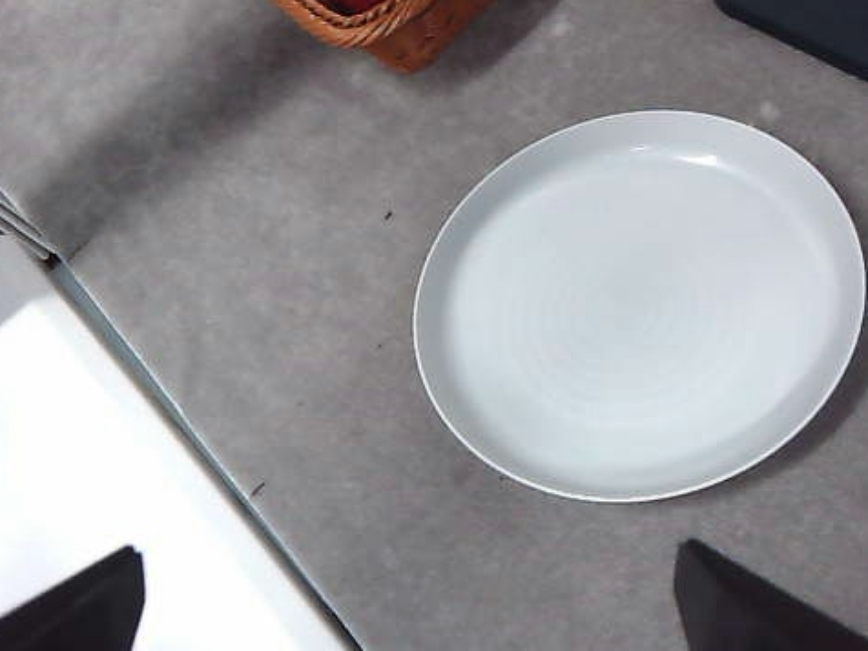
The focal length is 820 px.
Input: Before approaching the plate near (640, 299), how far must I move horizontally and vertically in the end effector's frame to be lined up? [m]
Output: right: 0.101 m and down: 0.030 m
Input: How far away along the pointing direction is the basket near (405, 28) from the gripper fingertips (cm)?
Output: 36.3 cm
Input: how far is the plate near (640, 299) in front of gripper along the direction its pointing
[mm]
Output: 245 mm
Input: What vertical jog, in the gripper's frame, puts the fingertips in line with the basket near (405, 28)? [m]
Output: up: 0.083 m
